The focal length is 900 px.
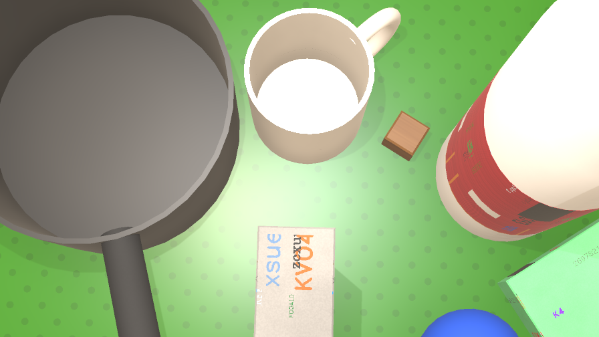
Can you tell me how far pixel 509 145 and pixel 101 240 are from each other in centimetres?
22.6

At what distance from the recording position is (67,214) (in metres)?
0.584

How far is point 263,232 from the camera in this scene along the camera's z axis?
0.409 meters

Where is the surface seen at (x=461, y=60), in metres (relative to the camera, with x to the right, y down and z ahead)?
(0.110, -0.073, 0.608)

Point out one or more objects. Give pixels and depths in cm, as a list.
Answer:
- mug (313, 80): 60.1 cm
- block (405, 136): 57.6 cm

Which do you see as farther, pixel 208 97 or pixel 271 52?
pixel 208 97

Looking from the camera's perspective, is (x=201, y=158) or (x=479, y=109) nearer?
(x=479, y=109)

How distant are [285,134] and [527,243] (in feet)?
0.605

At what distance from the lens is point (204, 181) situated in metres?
0.500

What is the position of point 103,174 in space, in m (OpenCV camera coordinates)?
(-0.129, 0.004, 0.589)

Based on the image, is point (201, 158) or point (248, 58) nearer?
point (248, 58)

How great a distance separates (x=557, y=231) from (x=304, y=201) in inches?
6.59

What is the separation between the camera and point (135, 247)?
0.493 m

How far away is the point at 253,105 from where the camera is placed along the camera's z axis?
1.690ft

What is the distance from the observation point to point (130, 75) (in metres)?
0.601

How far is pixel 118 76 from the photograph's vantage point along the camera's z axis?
0.601 meters

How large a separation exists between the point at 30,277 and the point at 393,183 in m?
0.245

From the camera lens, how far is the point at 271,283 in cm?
40.5
